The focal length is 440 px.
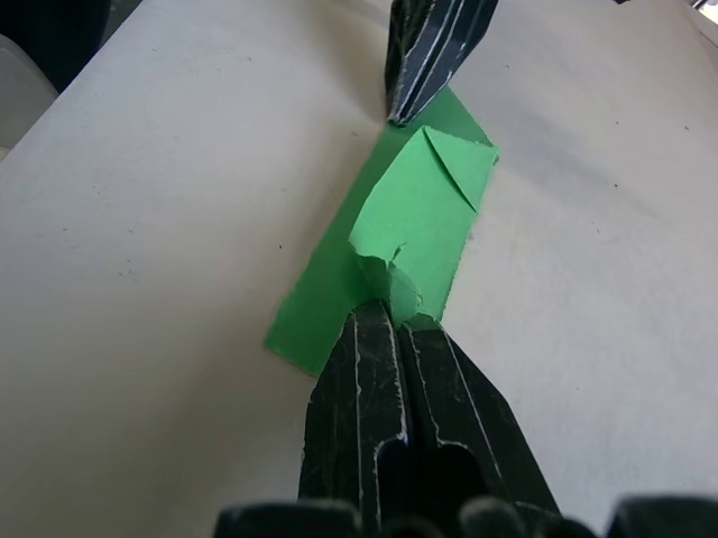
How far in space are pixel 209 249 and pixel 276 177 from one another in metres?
0.029

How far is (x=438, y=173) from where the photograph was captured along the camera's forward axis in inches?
5.34

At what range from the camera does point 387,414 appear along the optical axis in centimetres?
6.1

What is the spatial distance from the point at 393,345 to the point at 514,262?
0.072 metres

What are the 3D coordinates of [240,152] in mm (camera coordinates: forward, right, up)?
(113, -31, 29)

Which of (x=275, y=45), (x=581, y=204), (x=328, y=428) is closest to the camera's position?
(x=328, y=428)

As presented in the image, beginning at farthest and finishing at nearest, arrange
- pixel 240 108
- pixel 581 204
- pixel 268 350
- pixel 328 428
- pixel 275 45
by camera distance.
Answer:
pixel 581 204, pixel 275 45, pixel 240 108, pixel 268 350, pixel 328 428

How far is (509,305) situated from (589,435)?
1.53 inches

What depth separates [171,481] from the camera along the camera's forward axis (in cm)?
7.1

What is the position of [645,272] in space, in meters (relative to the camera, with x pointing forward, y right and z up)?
(0.165, 0.109, -0.002)

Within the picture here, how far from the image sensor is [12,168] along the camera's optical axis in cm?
8.7

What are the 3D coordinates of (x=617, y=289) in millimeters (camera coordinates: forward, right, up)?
(152, 90, -8)

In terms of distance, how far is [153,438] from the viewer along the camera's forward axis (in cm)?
7.3

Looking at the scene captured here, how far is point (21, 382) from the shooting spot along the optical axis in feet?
0.229

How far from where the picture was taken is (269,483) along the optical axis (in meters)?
0.076

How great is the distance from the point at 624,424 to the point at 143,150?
0.474ft

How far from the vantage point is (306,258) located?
0.344 feet

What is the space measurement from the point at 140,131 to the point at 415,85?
8.0 cm

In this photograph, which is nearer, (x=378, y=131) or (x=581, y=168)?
(x=378, y=131)

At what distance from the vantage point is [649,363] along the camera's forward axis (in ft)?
0.455

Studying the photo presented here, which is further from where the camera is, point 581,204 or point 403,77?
point 581,204

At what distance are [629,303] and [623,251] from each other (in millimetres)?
25

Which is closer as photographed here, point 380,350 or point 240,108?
point 380,350
